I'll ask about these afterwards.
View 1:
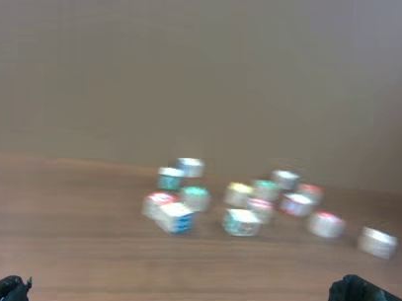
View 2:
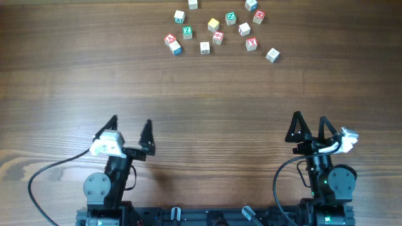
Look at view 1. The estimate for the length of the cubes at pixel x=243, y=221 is 6 cm.
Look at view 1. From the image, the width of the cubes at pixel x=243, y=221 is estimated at 4 cm.
